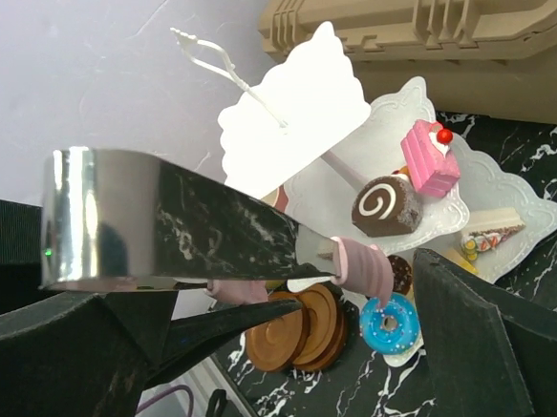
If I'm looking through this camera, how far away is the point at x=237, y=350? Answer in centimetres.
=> 66 centimetres.
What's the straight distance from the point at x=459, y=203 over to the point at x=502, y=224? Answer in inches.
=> 5 inches.
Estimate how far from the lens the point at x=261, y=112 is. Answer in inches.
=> 16 inches.
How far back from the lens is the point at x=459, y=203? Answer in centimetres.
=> 34 centimetres.
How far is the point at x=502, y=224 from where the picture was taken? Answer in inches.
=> 17 inches.
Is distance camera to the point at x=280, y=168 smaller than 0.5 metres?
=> Yes.
